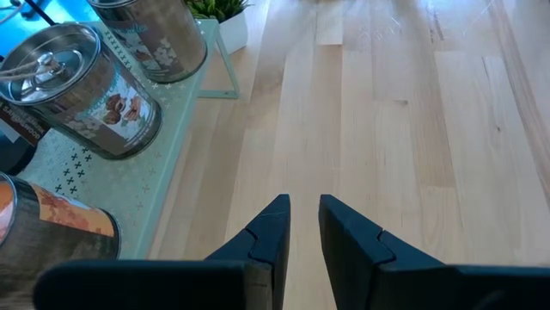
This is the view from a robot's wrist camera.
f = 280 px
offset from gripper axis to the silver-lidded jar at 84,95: Left 146 millimeters; up 31 millimeters.
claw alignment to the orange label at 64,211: Left 150 millimeters; down 39 millimeters.
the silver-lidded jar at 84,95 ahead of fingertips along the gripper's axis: 100 millimeters.
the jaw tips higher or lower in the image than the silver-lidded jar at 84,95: Lower.
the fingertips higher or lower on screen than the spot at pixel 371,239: Higher.
